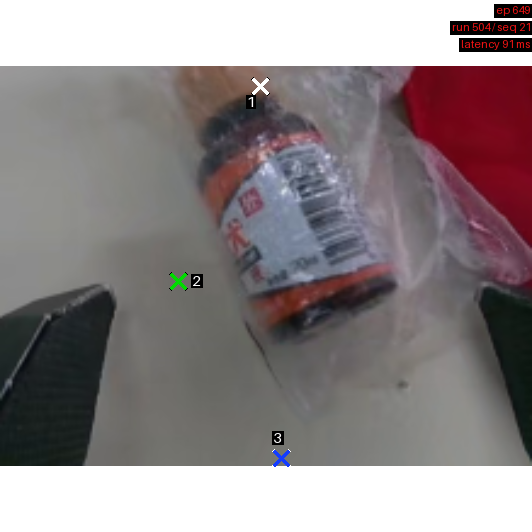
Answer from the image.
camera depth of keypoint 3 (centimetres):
10.2
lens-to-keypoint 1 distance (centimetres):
10.7
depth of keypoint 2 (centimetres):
10.7
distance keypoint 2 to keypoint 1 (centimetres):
4.2
